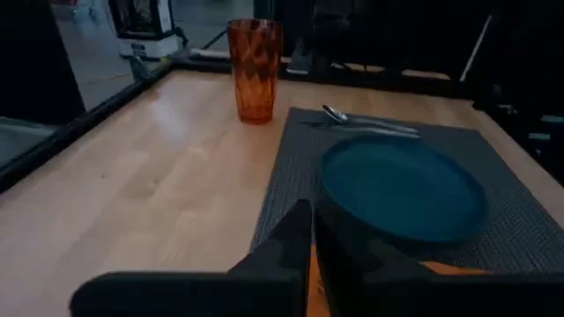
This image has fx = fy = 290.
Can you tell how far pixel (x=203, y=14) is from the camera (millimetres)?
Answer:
3818 mm.
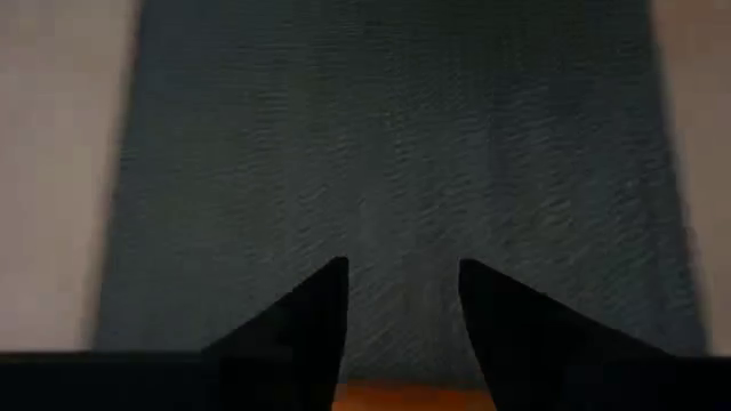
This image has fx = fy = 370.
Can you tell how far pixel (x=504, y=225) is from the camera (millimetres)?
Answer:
212 mm.
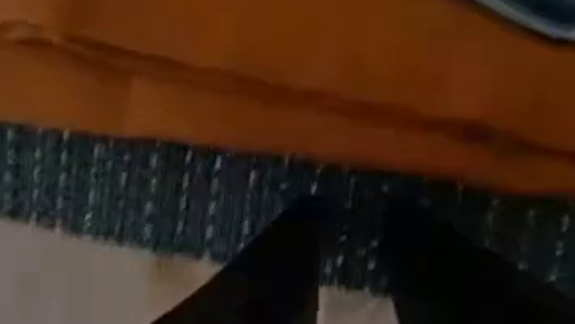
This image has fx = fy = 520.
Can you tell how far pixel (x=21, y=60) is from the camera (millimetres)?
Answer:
105 mm.
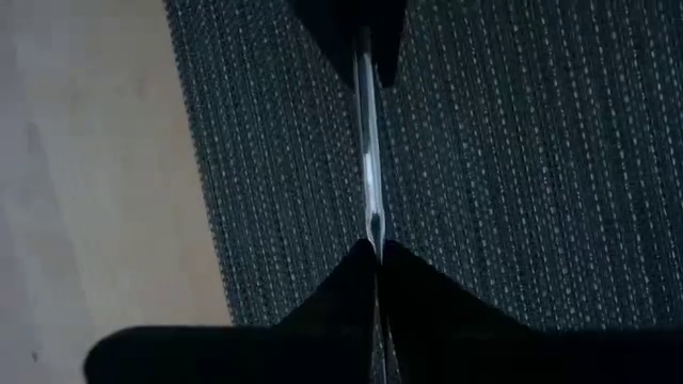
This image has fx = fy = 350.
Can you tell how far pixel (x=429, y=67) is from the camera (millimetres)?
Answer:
183 mm.
